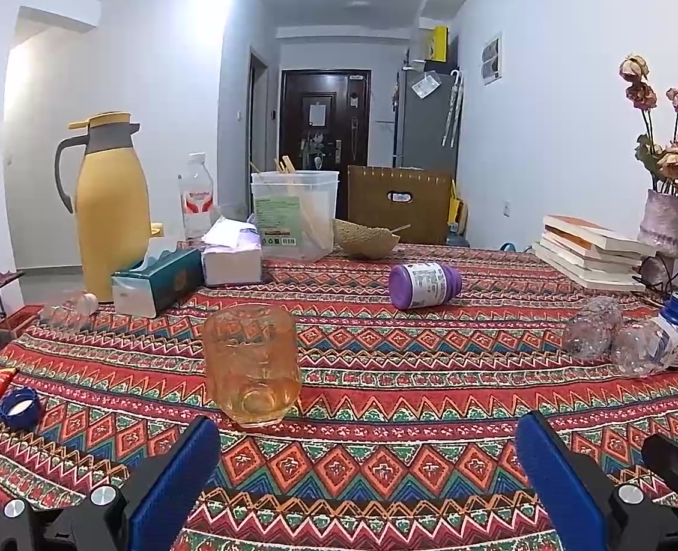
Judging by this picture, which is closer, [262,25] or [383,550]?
[383,550]

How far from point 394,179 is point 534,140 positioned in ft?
2.921

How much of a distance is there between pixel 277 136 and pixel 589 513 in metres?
5.141

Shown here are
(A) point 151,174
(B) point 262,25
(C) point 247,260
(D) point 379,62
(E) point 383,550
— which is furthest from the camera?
(D) point 379,62

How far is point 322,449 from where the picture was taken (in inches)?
10.37

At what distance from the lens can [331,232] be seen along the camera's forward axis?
76.5 cm

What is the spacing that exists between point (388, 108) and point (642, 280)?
4.550 m

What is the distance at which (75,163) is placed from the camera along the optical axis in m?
2.646

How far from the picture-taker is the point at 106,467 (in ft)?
0.730

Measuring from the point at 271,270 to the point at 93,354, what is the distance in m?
0.370

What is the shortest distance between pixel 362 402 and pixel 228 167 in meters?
3.067

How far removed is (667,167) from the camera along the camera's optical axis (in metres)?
0.498

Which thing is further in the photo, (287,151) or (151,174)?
(287,151)

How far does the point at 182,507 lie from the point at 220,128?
3073 millimetres

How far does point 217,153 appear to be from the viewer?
2727 mm

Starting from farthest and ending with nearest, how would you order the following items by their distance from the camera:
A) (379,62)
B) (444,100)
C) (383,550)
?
(379,62) → (444,100) → (383,550)

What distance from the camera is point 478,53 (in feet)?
7.699

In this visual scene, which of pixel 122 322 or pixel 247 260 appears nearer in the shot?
pixel 122 322

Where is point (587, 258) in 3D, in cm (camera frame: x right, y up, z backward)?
(52.0, 5.0, -65.2)

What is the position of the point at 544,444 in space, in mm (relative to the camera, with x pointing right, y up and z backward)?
(58, -47, -85)

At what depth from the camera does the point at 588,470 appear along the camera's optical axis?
0.068m

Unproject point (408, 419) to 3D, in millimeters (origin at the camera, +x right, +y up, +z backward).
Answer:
(59, -123, -298)

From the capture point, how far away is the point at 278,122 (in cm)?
469.1
